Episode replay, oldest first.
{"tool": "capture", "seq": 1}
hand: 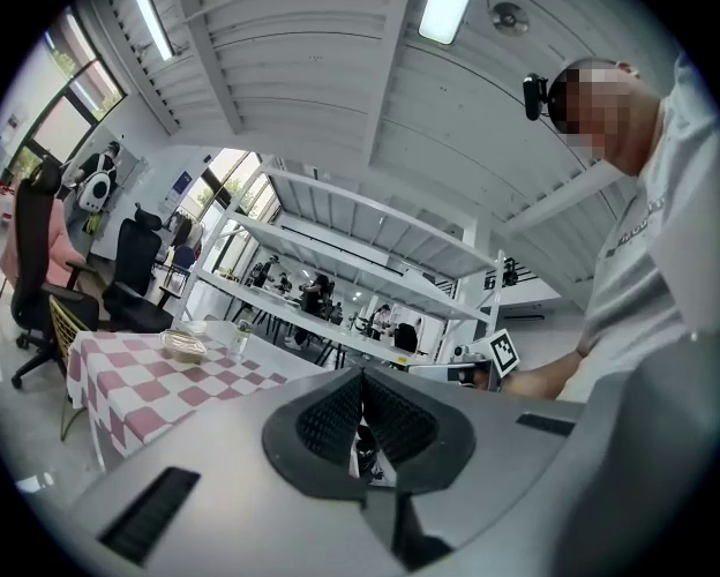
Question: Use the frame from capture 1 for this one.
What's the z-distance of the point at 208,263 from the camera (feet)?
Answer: The estimated depth of the point at 208,263 from the camera is 13.6 feet.

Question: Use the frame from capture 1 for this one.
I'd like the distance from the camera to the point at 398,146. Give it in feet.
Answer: The point at 398,146 sits 4.7 feet from the camera.

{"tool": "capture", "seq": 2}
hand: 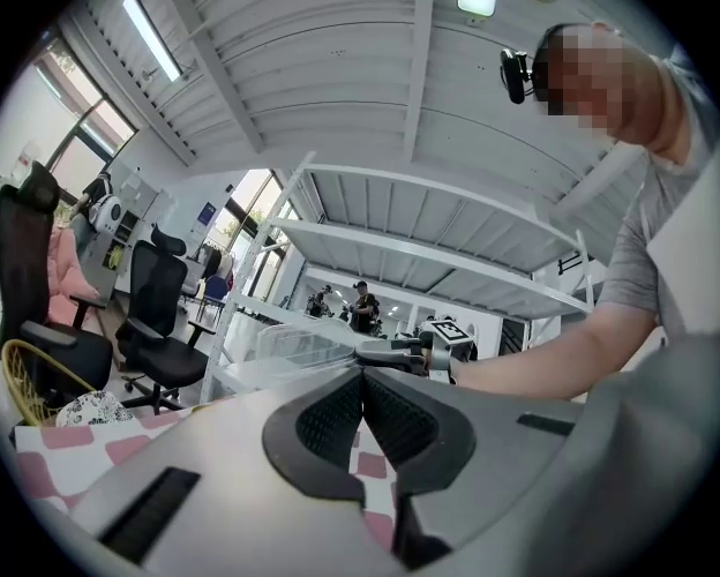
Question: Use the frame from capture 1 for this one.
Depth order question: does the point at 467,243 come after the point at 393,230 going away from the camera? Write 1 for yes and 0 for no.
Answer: 1

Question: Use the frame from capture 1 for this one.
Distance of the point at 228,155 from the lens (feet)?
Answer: The camera sees the point at 228,155 at a depth of 10.3 feet.

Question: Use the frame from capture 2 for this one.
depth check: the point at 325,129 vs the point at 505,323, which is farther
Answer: Comparing the point at 325,129 with the point at 505,323, the object at greater depth is the point at 505,323.

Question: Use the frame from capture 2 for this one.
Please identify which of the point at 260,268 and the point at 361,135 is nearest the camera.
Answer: For the point at 260,268 versus the point at 361,135, closer to the camera is the point at 361,135.

